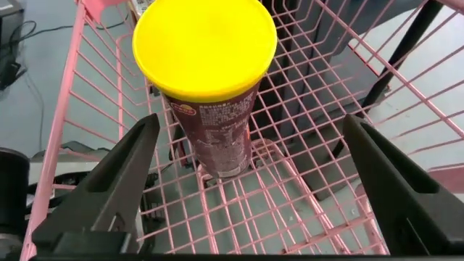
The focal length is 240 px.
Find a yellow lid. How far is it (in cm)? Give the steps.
Pixel: (205, 40)
Opposite edges: (133, 51), (275, 51)
Span in pixels = 275 - 133 = 142 px
Actual span ~ 7.0 cm
Depth = focal length * actual span / span in pixels = 240 * 7.0 / 142 = 11.8 cm
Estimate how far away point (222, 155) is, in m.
0.190
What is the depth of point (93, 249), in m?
0.061
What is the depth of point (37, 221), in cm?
15.0
